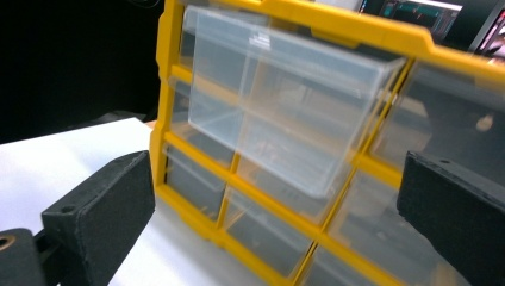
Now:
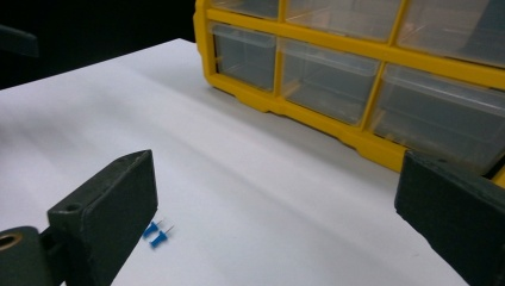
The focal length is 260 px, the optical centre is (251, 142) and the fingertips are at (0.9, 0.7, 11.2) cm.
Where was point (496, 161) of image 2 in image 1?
out of view
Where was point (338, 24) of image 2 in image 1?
[281, 196]
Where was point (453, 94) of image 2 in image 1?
out of view
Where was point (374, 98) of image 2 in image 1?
[304, 268]
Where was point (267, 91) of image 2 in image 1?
[211, 216]
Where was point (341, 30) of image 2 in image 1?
[283, 202]
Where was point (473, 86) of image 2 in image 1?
out of view
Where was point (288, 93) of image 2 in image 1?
[230, 225]
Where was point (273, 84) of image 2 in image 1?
[217, 216]
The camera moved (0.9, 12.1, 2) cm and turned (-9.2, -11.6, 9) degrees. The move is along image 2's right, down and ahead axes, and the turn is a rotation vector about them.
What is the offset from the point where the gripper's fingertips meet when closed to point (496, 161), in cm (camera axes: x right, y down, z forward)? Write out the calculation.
Same point in image 1: out of view, so can't triangulate
Depth by eye ~ 22.0 cm
Right of the camera ~ 20.9 cm
Down from the camera ~ 1.6 cm
From the fingertips = (right, down, depth) - fingertips = (20.9, 1.6, 22.0) - (0.9, 0.7, 11.2) = (20.0, 0.9, 10.8) cm
Between the fingers? no
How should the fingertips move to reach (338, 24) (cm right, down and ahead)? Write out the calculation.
Same point in image 1: (281, 196)
Lens distortion: small
With the camera's turn undone = (281, 196) rotated by (9.2, 11.6, -9) degrees = (340, 145)
Shift in y = 145 - 24 = 121 px
Pixels from centre = 145 - 142 = 3 px
Depth = (focal length * move down - pixels from centre * move ahead) / shift = (260 * 12.1 - 3 * 2) / 121 = (3146 - 6) / 121 = 3140 / 121 = 26.0 cm
Right of the camera ~ 8.8 cm
Down from the camera ~ -12.0 cm
From the fingertips = (right, down, depth) - fingertips = (8.8, -12.0, 26.0) - (0.9, 0.7, 11.2) = (7.9, -12.7, 14.8) cm
Between the fingers? no
